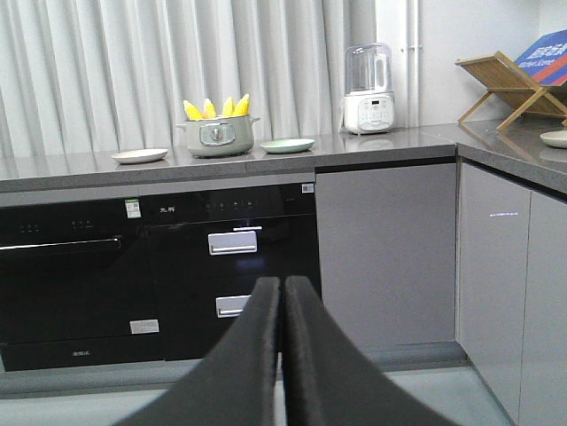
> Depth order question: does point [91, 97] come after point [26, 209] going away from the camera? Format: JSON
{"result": true}
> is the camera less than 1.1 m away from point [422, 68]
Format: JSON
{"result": false}
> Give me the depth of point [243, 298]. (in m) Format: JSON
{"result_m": 1.5}
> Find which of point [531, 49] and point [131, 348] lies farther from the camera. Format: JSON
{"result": "point [531, 49]"}
